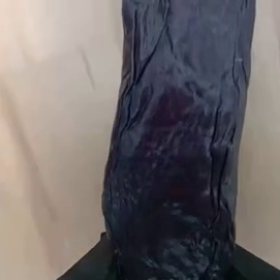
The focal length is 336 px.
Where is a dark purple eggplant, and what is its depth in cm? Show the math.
Position in the image: (175, 155)
Endpoints: (107, 164), (237, 175)
Size in the image = √((237 − 107)² + (175 − 164)²) = 130 px
True size ≈ 3.1 cm
Depth = focal length × true size / size in the image = 336 × 3.1 / 130 = 8.0 cm
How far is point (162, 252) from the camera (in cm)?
8.1
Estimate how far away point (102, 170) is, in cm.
11.7
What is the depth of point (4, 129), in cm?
11.9
